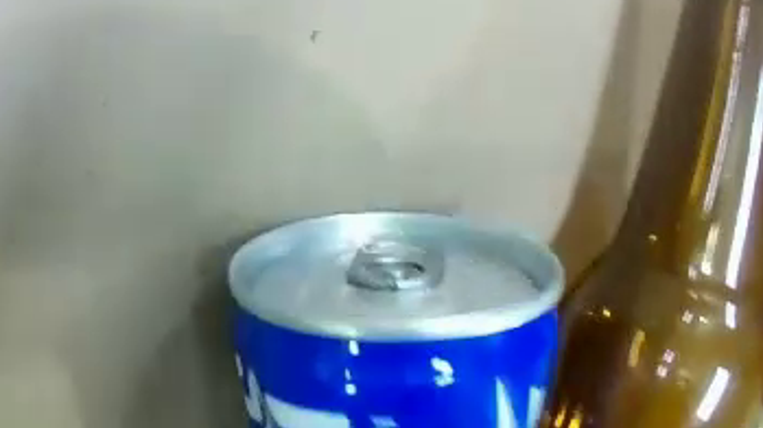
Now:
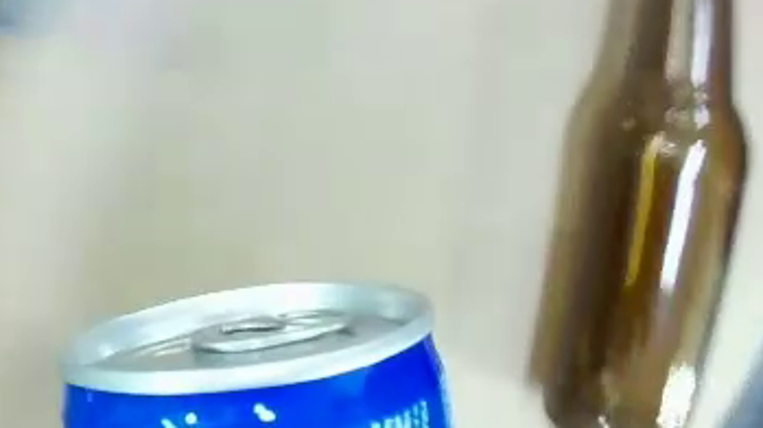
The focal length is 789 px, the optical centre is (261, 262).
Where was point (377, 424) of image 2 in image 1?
moved
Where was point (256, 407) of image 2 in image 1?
moved
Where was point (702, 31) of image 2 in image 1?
[751, 186]
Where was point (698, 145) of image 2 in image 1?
[726, 360]
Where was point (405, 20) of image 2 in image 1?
[279, 146]
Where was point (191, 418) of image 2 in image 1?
moved
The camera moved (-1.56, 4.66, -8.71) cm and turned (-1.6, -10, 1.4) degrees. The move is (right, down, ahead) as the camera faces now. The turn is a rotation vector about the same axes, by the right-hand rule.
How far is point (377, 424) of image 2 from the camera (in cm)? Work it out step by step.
Match in image 1: it moved, so can't triangulate
Depth by eye: about 8.7 cm
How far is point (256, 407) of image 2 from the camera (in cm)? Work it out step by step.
Match in image 1: it moved, so can't triangulate
Depth by eye: about 8.4 cm
